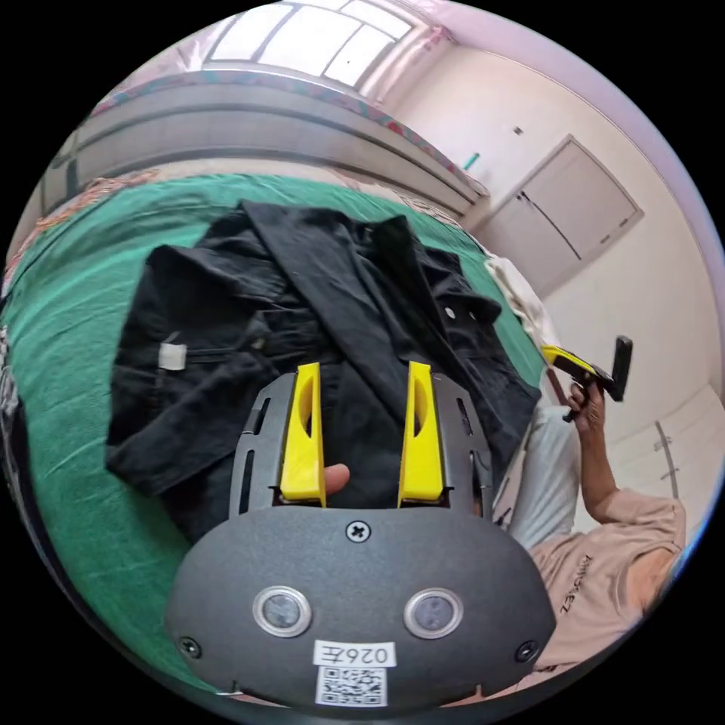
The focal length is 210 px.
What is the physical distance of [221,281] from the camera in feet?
0.59

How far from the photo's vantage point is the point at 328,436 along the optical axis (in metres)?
0.19

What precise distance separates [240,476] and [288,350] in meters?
0.15

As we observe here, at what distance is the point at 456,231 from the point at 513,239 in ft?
5.88

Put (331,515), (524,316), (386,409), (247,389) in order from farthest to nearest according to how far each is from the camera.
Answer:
(524,316) → (386,409) → (247,389) → (331,515)

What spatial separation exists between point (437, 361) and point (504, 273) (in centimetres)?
68.0

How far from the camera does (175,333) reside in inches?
5.93

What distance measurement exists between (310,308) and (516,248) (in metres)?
2.62

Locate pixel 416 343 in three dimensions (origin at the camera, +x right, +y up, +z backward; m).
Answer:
(0.075, 0.037, -0.300)

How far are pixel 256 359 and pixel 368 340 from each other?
5.23 inches

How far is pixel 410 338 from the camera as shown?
0.970 ft

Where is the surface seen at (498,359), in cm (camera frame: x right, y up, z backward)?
(27.0, 1.9, -37.9)

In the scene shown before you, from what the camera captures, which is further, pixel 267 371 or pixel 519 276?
pixel 519 276

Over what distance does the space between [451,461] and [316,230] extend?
360 mm

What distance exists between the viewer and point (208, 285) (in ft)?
0.57

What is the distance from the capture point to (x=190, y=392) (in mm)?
141

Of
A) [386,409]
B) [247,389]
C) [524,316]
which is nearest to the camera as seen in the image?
[247,389]

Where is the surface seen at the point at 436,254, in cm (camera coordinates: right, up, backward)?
(17.7, 28.3, -46.3)

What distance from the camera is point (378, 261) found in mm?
332

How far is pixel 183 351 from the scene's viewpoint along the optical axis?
151mm

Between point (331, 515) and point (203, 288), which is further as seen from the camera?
point (203, 288)

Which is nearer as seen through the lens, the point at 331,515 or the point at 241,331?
the point at 331,515

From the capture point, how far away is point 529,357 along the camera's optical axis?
1.676ft
